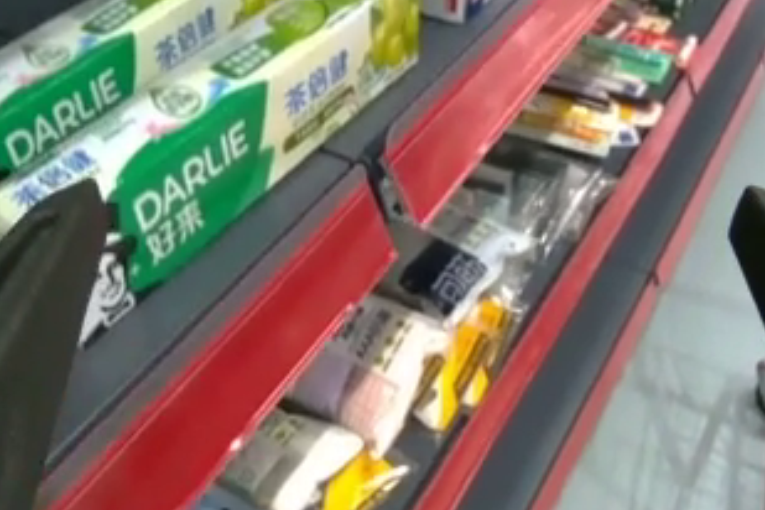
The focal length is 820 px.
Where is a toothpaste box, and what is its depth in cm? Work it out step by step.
Pixel: (206, 137)
Endpoints: (174, 74), (256, 197)
Apparent span = sqrt((256 - 174)^2 + (197 - 74)^2) = 148 px
Physical span ≈ 5.7 cm
Depth = focal length * physical span / apparent span = 820 * 5.7 / 148 = 31.6 cm
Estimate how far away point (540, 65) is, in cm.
46.4
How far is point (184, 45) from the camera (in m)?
0.374
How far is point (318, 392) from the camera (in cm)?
72.4
